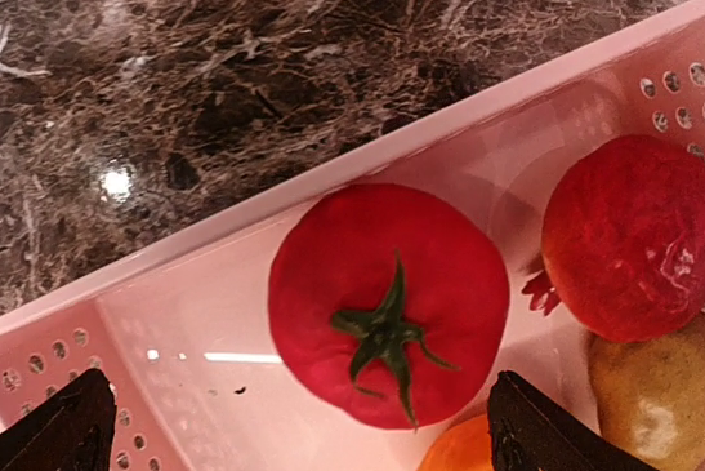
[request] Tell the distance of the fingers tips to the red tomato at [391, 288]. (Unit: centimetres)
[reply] 3.9cm
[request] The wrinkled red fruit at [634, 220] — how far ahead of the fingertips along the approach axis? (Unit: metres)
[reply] 0.028m
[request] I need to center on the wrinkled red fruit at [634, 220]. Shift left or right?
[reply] right
